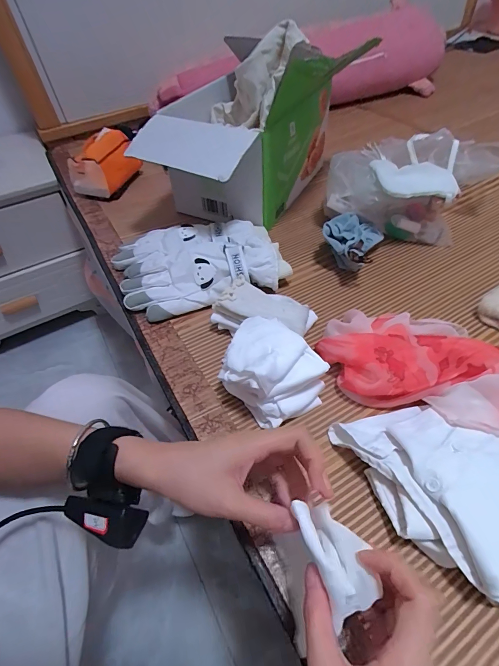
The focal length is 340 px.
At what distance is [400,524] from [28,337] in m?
1.167

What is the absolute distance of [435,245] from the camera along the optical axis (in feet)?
1.976

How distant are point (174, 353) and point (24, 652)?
34.3cm

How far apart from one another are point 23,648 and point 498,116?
4.506ft

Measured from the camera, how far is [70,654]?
370 millimetres

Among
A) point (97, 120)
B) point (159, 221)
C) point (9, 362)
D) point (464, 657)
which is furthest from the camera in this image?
point (9, 362)

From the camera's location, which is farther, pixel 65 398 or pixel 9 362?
pixel 9 362

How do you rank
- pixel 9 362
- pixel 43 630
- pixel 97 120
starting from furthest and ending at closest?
pixel 9 362, pixel 97 120, pixel 43 630

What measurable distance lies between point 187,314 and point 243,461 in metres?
0.288

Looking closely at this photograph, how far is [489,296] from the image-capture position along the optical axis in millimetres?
475

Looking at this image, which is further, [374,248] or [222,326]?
[374,248]

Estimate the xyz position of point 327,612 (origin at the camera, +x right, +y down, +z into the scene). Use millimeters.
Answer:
(50, 179, 217)

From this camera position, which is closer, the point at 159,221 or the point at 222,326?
the point at 222,326

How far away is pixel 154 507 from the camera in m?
0.586

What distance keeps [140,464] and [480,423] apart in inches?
12.61

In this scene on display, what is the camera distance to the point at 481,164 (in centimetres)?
59.7

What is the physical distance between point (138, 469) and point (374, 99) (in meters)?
1.200

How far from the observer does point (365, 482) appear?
343 millimetres

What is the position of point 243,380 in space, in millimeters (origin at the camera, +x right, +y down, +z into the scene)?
(-7, 49, 351)

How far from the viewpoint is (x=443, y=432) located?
336 mm

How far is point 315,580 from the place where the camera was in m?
0.232

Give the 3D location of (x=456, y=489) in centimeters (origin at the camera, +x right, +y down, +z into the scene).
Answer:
(17.4, 13.1, 28.4)

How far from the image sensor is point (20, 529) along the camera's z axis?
13.20 inches
